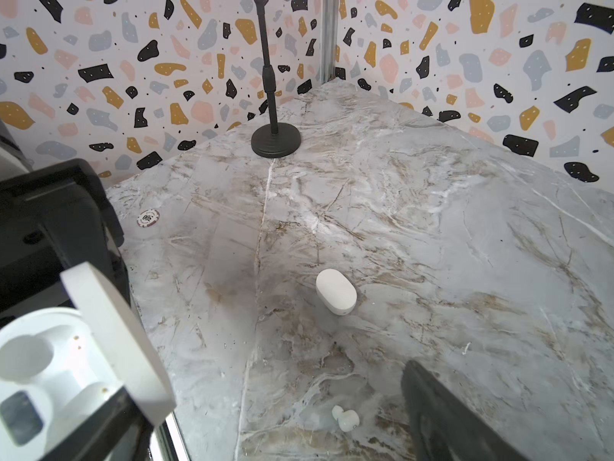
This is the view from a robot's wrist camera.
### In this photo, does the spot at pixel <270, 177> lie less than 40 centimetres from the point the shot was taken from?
No

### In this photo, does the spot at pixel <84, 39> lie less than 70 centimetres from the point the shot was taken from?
Yes

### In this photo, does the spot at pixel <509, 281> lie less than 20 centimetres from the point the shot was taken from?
No

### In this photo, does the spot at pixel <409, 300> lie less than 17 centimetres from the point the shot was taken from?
No

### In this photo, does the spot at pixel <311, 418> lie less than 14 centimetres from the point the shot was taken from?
No

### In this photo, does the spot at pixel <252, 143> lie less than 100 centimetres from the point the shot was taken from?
Yes

